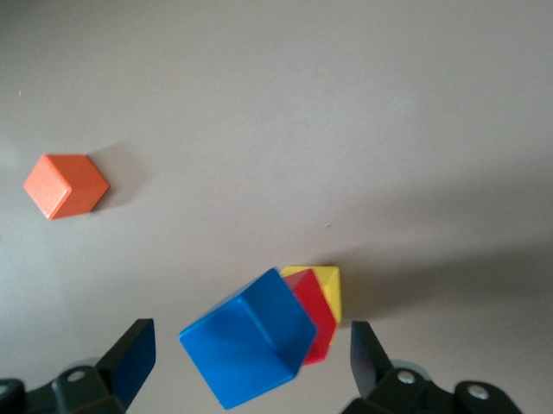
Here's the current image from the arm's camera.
Prompt: Alignment to the red block near 304,285, two components please: lateral and vertical.
Response: right 2.8 cm, then up 0.3 cm

Prompt: The blue block near 248,345 sideways from the fingers: how far?
Response: left 0.3 cm

Prompt: The yellow cube near 327,275 is on the left or the right of the end effector?
Response: right

Prompt: What's the along-axis gap between the gripper tips and the yellow cube near 327,275?
Response: 11.2 cm

Prompt: I need the approach-axis distance from the fingertips to the red block near 304,285.
Response: 5.7 cm

